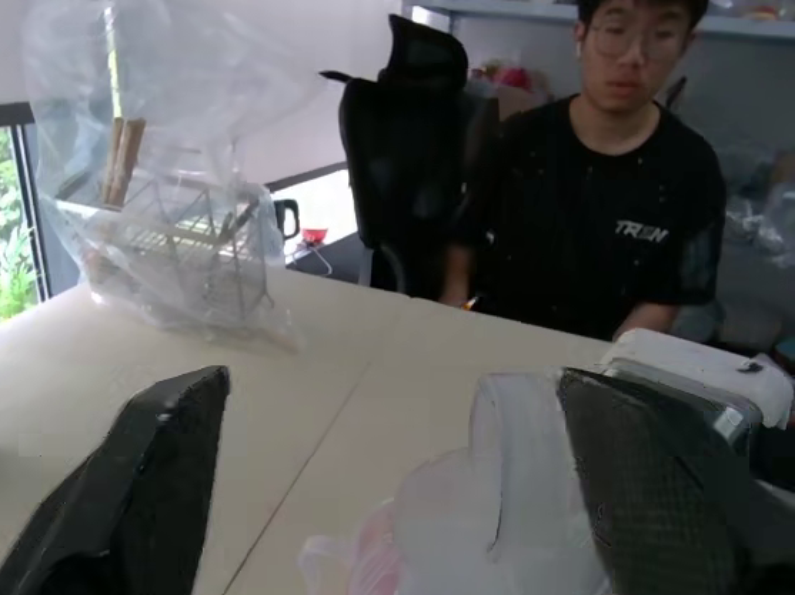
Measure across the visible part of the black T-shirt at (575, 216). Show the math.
Real size ~ 40.1 cm
Endpoints: (465, 202), (720, 235)
Size in pixels = sqrt((720 - 465)**2 + (235 - 202)**2) = 257 px
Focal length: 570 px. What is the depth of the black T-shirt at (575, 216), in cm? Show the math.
Depth = focal length * real size / size in pixels = 570 * 40.1 / 257 = 88.9 cm
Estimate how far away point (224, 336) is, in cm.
61.3
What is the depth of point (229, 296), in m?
0.563
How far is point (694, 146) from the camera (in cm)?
87.3
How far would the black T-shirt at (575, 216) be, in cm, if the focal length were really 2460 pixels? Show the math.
Depth = focal length * real size / size in pixels = 2460 * 40.1 / 257 = 383.8 cm
